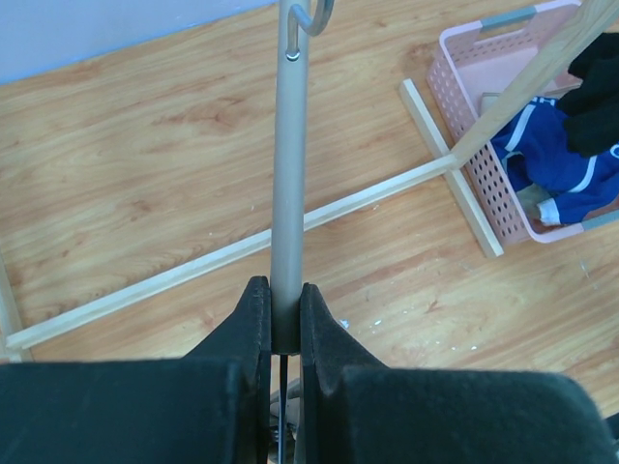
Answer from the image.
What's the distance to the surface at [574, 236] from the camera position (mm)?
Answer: 576 millimetres
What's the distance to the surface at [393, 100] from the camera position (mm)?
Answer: 605 millimetres
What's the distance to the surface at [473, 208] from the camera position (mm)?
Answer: 550 millimetres
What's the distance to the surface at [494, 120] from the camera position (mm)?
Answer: 444 millimetres
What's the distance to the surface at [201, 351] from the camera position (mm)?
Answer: 85 millimetres
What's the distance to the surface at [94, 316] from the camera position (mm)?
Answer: 482 millimetres
